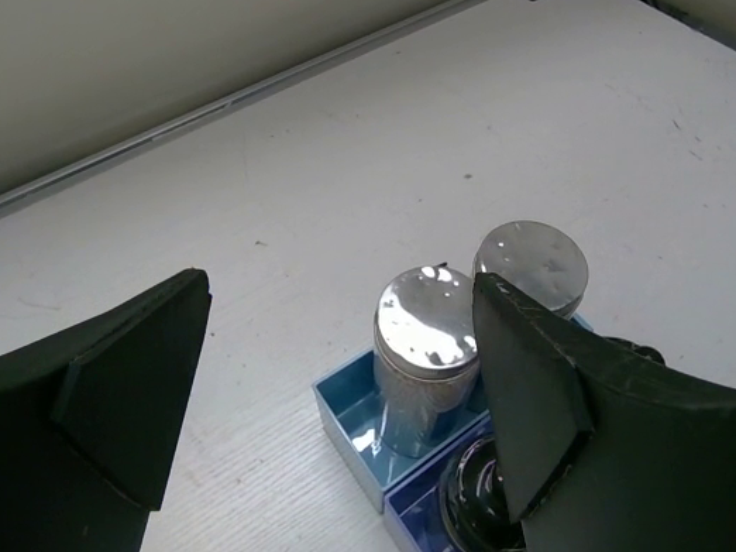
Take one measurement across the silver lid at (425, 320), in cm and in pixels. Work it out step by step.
Physical size ≈ 5.6 cm
Opposite edges: (425, 267), (425, 377)
Size in pixels = 377 − 267 = 110 px
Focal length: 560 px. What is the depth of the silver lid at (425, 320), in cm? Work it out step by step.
Depth = focal length × physical size ÷ size in pixels = 560 × 5.6 ÷ 110 = 28.5 cm
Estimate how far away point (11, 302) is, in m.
0.458
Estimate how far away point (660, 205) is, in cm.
50.6
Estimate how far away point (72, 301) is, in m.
0.457
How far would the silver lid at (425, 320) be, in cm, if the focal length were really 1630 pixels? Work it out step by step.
Depth = focal length × physical size ÷ size in pixels = 1630 × 5.6 ÷ 110 = 83.0 cm
